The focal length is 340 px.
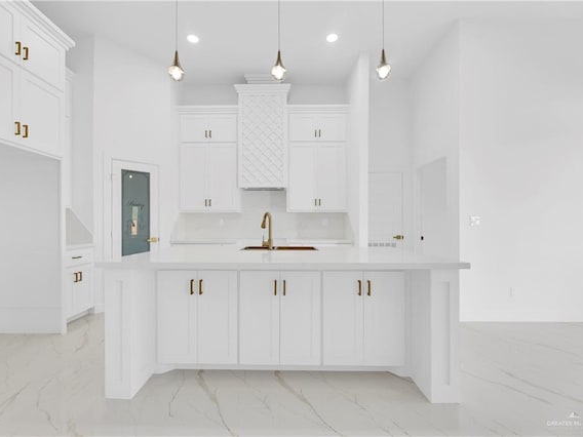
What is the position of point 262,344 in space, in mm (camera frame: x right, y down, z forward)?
(-203, 860, 2339)

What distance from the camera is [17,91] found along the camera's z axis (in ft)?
9.22

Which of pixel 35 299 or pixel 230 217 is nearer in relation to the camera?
pixel 35 299

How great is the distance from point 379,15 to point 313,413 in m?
4.17

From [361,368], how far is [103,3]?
14.6 feet

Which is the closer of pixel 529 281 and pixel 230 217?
pixel 529 281

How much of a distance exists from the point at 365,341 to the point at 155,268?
146 cm

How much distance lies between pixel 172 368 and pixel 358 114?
390 cm

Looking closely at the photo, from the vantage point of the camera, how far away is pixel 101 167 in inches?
164

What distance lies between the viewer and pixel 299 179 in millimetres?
5369

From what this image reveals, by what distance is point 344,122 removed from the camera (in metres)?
5.40

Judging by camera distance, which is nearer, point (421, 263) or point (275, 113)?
point (421, 263)

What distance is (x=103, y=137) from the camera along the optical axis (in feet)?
13.8

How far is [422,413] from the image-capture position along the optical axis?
2.00 meters

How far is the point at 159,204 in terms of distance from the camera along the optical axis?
4886 millimetres

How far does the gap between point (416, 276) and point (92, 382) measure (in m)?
2.32

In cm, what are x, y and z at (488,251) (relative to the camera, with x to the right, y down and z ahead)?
(229, 39, 411)

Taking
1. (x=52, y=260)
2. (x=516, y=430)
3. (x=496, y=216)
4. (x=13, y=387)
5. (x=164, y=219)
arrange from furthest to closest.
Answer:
(x=164, y=219)
(x=496, y=216)
(x=52, y=260)
(x=13, y=387)
(x=516, y=430)

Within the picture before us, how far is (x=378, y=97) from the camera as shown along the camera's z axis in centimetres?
580

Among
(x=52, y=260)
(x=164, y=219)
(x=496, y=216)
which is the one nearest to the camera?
(x=52, y=260)

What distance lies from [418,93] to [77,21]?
473 cm

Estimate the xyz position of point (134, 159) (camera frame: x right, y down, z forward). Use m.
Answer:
(-2.12, -0.80, 4.55)

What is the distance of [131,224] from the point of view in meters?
4.52
